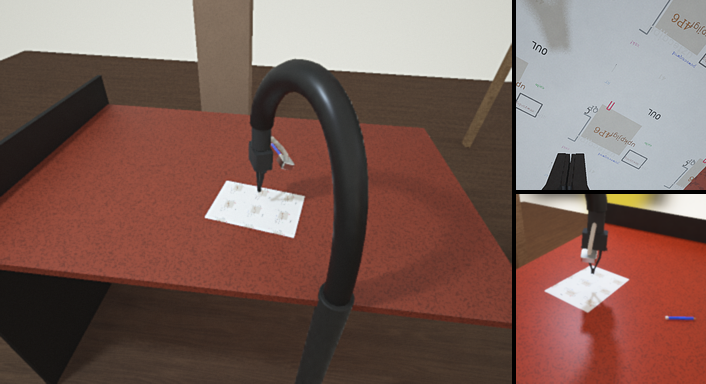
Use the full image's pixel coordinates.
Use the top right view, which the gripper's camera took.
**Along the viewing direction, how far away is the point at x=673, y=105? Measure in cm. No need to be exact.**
Maybe 17 centimetres.

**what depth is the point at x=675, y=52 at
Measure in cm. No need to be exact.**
Its depth is about 16 centimetres.

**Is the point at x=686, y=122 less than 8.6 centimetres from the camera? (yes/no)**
No

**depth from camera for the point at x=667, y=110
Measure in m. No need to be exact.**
0.17 metres, roughly.

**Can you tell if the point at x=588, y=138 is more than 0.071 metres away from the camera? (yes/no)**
Yes

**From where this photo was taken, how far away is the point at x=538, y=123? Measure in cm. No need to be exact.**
Close to 17 centimetres.

